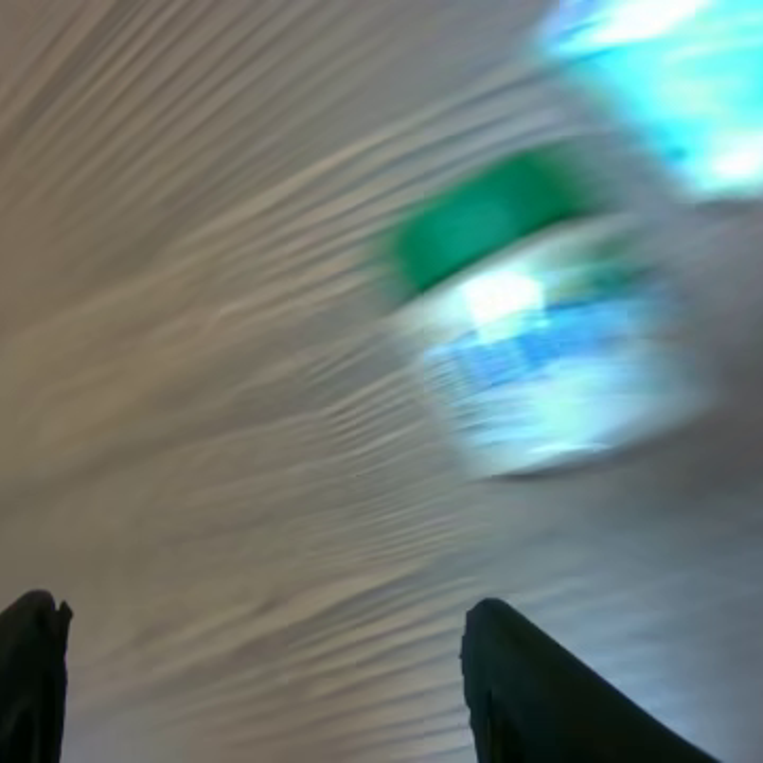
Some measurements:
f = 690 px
Hey, is the teal packet located at (747,83) within 10cm of your fingertips right now? Write 1 for yes and 0 for no. 0
Estimate the left/right move needed to align the gripper with the green lid. Roughly is fine. right by 8cm
How far should I advance the hand so its fingertips are level with the green lid? Roughly is fine. 17cm
Please tell me how far I should go up or down in the end effector's frame to center on the green lid. Roughly is fine. up by 3cm
